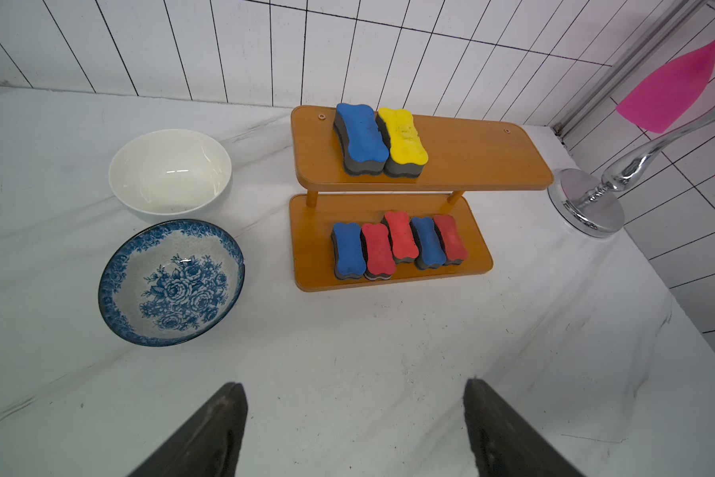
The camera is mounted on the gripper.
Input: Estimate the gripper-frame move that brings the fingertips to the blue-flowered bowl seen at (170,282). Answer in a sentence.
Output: The TCP reaches the blue-flowered bowl seen at (170,282) after a tool-frame translation of 7.4 inches left, 3.1 inches down and 6.8 inches forward.
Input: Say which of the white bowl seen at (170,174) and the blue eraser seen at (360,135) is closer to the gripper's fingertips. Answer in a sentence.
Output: From the fingertips, the nearer of the white bowl seen at (170,174) and the blue eraser seen at (360,135) is the blue eraser.
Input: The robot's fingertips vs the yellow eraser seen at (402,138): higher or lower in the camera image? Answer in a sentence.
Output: In the camera image, the robot's fingertips appear lower than the yellow eraser seen at (402,138).
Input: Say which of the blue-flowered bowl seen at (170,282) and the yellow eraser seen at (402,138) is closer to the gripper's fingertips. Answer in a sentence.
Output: From the fingertips, the nearer of the blue-flowered bowl seen at (170,282) and the yellow eraser seen at (402,138) is the yellow eraser.
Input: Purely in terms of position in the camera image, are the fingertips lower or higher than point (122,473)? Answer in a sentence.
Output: In the camera image, the fingertips appear higher than point (122,473).
